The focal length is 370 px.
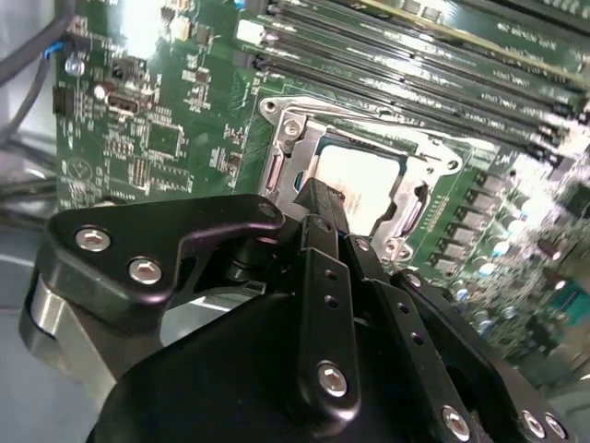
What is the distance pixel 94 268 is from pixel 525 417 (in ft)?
0.315

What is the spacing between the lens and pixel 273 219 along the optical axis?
116 mm

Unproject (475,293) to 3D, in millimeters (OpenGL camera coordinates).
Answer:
(111, -46, -223)

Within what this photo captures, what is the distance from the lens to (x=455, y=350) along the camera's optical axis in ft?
0.335

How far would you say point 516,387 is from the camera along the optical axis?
0.089m

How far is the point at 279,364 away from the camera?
0.233ft

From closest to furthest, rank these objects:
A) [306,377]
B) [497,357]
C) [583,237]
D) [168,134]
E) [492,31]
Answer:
1. [306,377]
2. [497,357]
3. [492,31]
4. [168,134]
5. [583,237]

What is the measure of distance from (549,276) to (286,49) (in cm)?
19.4

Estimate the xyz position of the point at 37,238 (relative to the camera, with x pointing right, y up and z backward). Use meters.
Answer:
(-0.158, -0.012, -0.223)

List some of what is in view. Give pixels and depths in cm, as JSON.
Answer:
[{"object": "cpu", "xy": [367, 173], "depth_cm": 17.9}]

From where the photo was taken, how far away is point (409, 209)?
0.614ft

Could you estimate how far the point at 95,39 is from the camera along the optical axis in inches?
6.20

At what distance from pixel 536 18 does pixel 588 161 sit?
7.9 cm

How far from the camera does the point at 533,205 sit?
0.188 m

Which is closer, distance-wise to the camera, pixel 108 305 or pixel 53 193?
pixel 108 305

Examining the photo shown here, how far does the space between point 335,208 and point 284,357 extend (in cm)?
8.6

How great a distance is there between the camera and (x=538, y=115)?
0.553 ft

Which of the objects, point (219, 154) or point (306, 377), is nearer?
point (306, 377)
